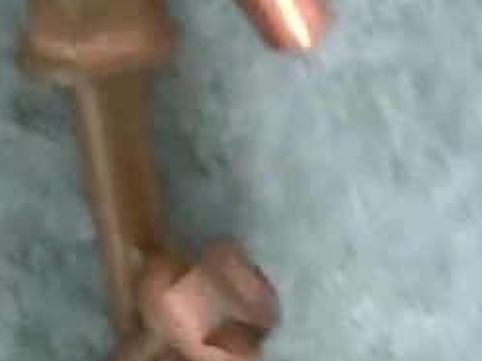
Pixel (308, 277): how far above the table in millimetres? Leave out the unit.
0
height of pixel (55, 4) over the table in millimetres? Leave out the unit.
17
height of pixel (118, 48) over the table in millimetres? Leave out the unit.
16
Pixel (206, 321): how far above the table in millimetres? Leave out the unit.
25
